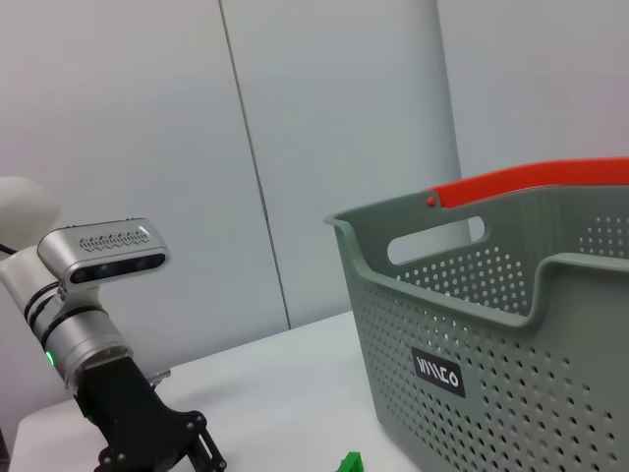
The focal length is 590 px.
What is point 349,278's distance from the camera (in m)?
0.499

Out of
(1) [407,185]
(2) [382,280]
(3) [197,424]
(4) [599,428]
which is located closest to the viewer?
(4) [599,428]

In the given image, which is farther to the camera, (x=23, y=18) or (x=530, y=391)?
(x=23, y=18)

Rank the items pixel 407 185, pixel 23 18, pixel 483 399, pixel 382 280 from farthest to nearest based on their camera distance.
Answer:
pixel 407 185 → pixel 23 18 → pixel 382 280 → pixel 483 399

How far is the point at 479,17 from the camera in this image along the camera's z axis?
2.654 ft

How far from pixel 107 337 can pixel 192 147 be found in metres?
0.368

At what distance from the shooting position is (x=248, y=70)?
2.714 feet

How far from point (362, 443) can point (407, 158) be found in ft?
1.704

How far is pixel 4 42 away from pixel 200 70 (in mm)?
234

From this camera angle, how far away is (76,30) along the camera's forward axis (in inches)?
29.45

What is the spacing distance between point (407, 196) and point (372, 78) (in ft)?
1.249

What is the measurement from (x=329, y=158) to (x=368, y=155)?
2.46 inches

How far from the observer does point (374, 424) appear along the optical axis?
55.6 centimetres

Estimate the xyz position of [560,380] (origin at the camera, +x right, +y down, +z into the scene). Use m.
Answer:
(0.114, 0.067, 0.285)

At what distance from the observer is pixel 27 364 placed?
78.9 centimetres

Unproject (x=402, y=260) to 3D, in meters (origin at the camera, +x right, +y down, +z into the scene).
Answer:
(0.130, 0.036, 0.947)

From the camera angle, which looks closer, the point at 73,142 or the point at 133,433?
the point at 133,433

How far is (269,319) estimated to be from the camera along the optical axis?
897 mm

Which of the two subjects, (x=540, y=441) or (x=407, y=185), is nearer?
(x=540, y=441)

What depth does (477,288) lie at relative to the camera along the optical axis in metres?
0.606

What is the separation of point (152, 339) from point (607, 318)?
699 mm

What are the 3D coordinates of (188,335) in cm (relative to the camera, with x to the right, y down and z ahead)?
(-19.0, 14.1, 85.7)

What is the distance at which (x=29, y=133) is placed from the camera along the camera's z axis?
0.749m
